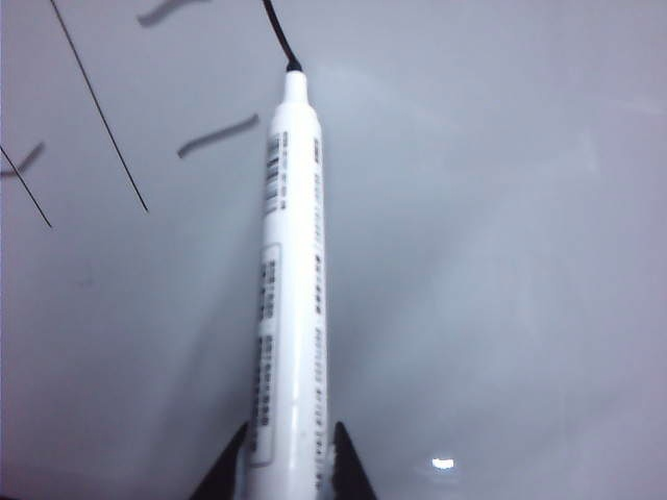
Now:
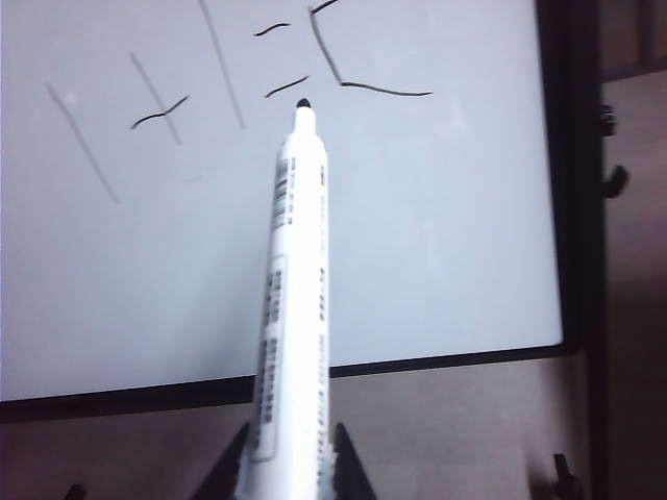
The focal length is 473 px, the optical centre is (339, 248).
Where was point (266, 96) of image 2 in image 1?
[173, 152]
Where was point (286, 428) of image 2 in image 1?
moved
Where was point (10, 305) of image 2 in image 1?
out of view
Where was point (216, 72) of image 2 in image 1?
[74, 99]
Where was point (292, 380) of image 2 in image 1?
moved
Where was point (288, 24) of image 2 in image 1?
out of view
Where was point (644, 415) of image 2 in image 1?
out of view
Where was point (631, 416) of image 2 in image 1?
out of view
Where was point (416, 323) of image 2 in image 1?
out of view
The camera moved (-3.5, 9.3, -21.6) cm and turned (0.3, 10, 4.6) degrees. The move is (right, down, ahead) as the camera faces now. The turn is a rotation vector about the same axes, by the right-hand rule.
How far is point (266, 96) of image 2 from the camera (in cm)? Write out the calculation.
Match in image 1: (173, 152)
Lens distortion: small
Without the rotation = (173, 152) rotated by (-0.3, -10, -4.6) degrees = (65, 165)
Disparity in x = 65 - 266 = -201 px
Pixels from centre = 65 - 339 = -274 px
Depth = (focal length · move right - pixels from centre · move ahead) / disparity = (473 · (-3.5) - (-274) · (-21.6)) / (-201) = (-1655.5 - 5918.4) / (-201) = -7573.9 / (-201) = 37.7 cm
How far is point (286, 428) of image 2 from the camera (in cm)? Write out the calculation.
Match in image 1: it moved, so can't triangulate
Depth by eye ≈ 8.6 cm
